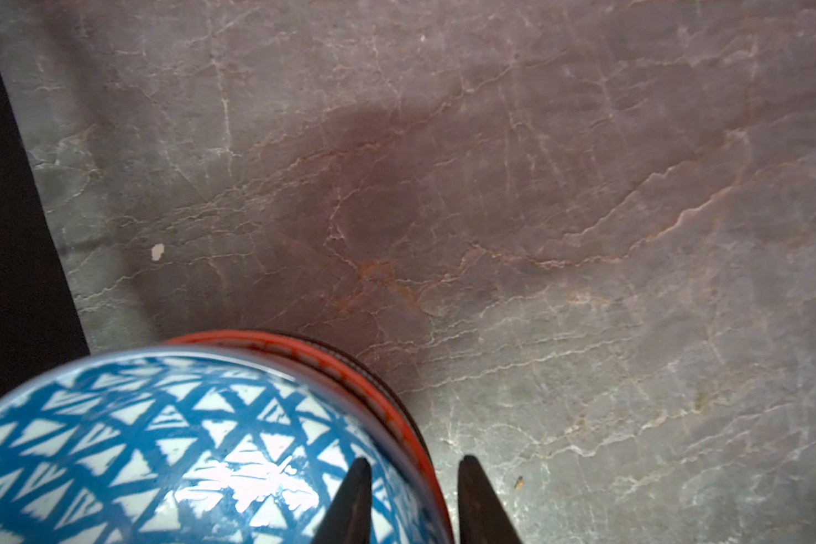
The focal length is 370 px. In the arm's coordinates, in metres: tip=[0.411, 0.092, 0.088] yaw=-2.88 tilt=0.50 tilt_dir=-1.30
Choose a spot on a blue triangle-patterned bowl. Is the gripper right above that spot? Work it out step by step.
Blue triangle-patterned bowl: at (144, 464)
Spot straight below the gripper: (406, 392)
Gap right in the image ≈ -0.075 m
Gap up in the image ≈ -0.003 m
Image right, in the arm's axes = (cos(yaw), sin(yaw)) = (cos(-2.88), sin(-2.88)) = (-0.966, -0.259)
Image up, in the arm's axes = (-sin(yaw), cos(yaw)) = (0.259, -0.966)
Move = gap right × image right + gap up × image up = -0.075 × (-0.966, -0.259) + (-0.003) × (0.259, -0.966) = (0.072, 0.022) m
Goal = tip + move = (0.411, 0.092) + (0.072, 0.022) = (0.483, 0.114) m
Distance to move = √(0.072² + 0.022²) = 0.075 m
Lined up (within 0.02 m)? 0.075 ≥ 0.02, so no
